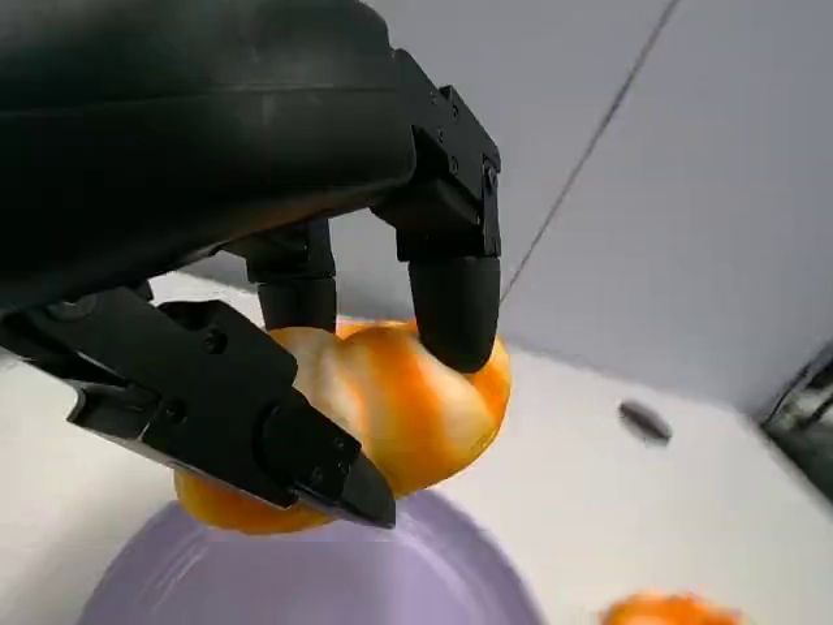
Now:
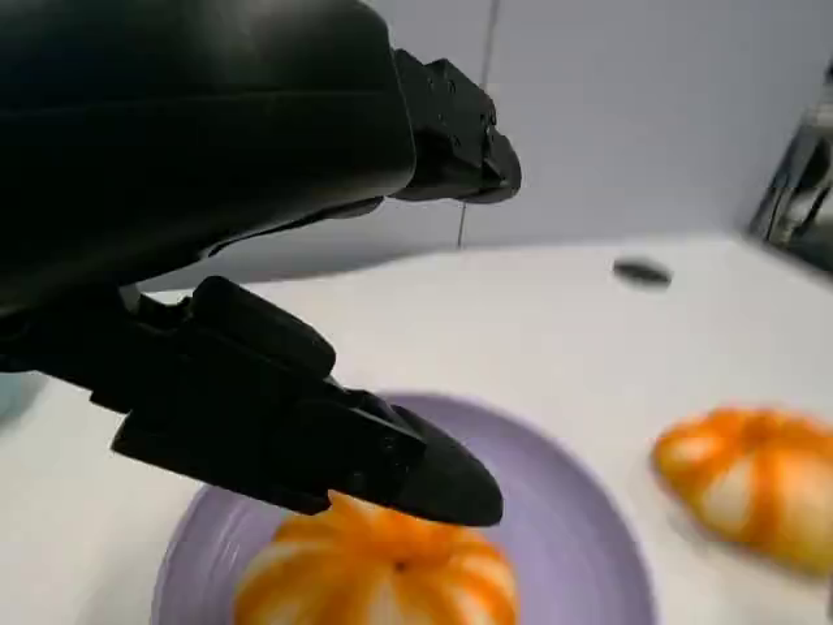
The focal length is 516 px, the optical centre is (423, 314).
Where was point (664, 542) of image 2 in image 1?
out of view
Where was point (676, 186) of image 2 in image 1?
[699, 353]
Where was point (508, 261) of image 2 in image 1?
[521, 367]
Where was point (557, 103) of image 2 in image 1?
[617, 244]
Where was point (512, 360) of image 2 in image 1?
[497, 470]
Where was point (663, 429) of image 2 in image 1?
[622, 594]
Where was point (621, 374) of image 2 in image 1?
[596, 522]
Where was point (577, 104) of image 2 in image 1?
[635, 251]
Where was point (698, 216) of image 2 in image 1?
[710, 387]
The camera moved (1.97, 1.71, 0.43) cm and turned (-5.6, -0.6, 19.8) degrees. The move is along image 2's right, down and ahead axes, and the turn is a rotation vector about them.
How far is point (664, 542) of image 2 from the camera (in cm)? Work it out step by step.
Same point in image 1: out of view, so can't triangulate
Depth ≈ 23.6 cm
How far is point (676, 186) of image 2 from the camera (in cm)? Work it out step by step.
Same point in image 1: (699, 353)
Lens distortion: small
Corrected for the turn = (699, 353) rotated by (5.6, 0.6, -19.8) degrees = (696, 206)
Parallax in x = 696 - 676 = 20 px
Pixels from centre = 696 - 423 = 273 px
Depth = (focal length * move right - pixels from centre * move ahead) / parallax = (516 * 1.97 - 273 * 0.43) / 20 = (1016.52 - 117.39) / 20 = 899.13 / 20 = 45.0 cm
